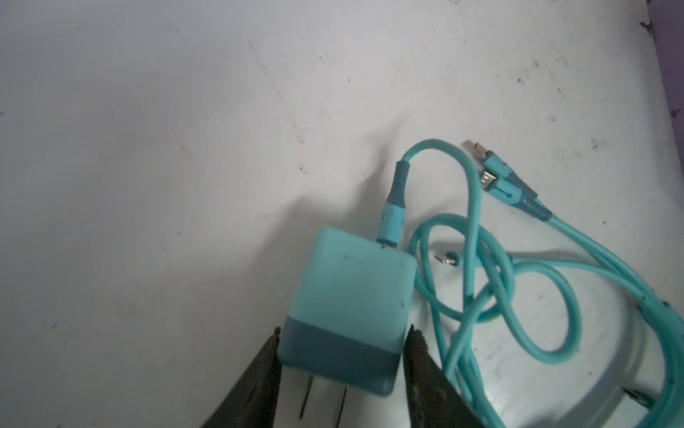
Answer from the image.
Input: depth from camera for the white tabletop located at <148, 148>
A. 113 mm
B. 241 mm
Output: A. 113 mm
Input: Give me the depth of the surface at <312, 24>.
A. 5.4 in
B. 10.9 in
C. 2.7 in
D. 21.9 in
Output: A. 5.4 in
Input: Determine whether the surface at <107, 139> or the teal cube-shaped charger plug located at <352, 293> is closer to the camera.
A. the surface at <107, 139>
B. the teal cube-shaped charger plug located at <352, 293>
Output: B. the teal cube-shaped charger plug located at <352, 293>
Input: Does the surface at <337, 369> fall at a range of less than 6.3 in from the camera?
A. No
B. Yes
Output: B. Yes
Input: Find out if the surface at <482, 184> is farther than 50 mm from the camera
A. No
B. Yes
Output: B. Yes
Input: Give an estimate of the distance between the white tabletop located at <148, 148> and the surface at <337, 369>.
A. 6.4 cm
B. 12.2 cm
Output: B. 12.2 cm
